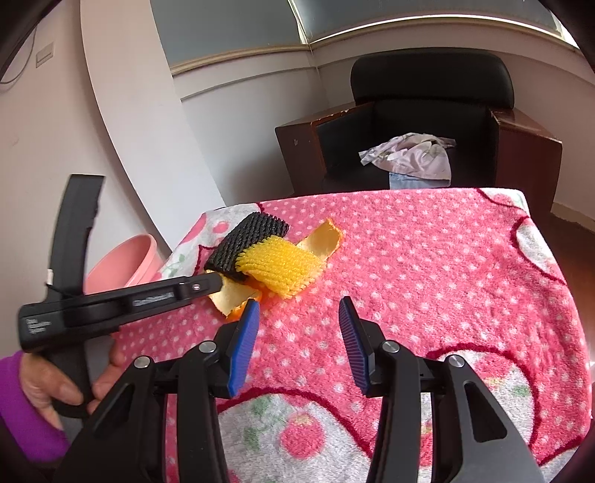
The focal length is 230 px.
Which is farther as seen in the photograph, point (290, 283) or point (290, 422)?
point (290, 283)

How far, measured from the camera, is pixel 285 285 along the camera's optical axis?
18.5 cm

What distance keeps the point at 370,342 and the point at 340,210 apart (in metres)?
0.221

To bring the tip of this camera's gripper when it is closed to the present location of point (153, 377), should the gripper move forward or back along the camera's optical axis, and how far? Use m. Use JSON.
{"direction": "back", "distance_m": 0.071}

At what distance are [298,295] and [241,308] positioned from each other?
0.055m

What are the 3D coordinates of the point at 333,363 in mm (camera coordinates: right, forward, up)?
(25, 148, -85)

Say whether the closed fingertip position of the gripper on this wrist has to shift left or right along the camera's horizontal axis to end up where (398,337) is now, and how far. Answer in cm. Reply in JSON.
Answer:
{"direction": "right", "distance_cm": 7.2}

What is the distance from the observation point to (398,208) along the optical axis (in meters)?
0.257

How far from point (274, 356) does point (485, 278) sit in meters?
0.195

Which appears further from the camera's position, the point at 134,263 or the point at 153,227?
the point at 153,227

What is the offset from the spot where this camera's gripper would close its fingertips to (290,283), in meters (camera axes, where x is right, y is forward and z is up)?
(-0.008, 0.057, 0.005)

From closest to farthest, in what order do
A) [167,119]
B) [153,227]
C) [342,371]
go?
[342,371] < [167,119] < [153,227]

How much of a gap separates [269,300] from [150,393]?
163 millimetres

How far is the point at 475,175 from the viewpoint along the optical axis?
493mm

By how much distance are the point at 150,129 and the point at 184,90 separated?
0.341m

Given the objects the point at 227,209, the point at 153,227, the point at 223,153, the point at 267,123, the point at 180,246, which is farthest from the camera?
the point at 267,123

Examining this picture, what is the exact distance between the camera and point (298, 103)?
3.977 ft

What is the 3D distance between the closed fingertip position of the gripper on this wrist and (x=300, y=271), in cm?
6.7

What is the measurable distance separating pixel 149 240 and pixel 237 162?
0.846 m

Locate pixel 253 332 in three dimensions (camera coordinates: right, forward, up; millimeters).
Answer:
(-22, 103, -42)

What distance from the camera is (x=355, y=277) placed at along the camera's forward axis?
8.09 inches

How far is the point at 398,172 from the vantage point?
0.618 meters

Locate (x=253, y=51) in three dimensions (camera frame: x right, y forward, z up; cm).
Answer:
(-23.2, 83.6, 97.9)

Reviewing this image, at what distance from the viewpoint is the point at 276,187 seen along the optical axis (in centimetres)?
130.8

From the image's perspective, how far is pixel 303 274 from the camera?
0.192 m

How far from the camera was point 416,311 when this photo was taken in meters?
0.159

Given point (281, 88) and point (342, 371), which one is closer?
point (342, 371)
